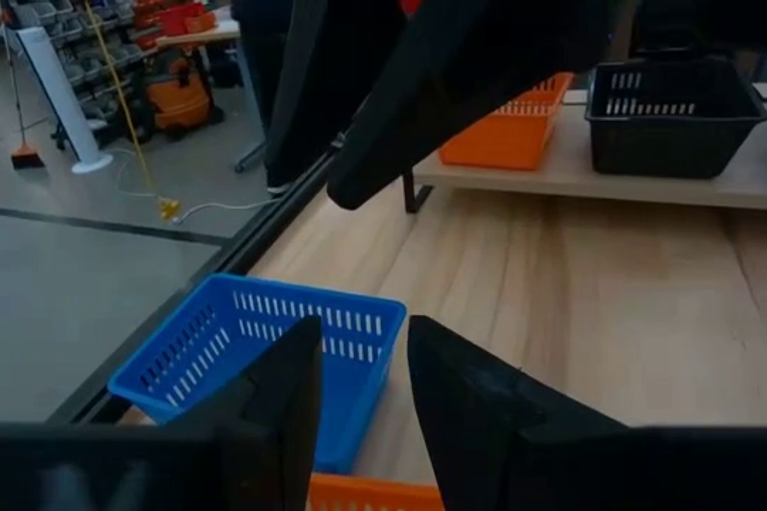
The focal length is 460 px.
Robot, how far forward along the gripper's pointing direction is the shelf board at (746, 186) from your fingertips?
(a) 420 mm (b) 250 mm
b

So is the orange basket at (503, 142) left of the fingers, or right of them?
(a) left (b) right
b

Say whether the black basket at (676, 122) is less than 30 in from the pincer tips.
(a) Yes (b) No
a

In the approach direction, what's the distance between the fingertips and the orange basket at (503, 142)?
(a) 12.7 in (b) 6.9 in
a

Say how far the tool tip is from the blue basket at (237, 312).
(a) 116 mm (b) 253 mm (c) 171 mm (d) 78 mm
b

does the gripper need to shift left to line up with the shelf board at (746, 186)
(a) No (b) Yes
a

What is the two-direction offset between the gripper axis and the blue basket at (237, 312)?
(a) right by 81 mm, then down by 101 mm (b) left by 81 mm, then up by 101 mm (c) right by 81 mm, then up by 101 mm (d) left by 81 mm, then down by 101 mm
d

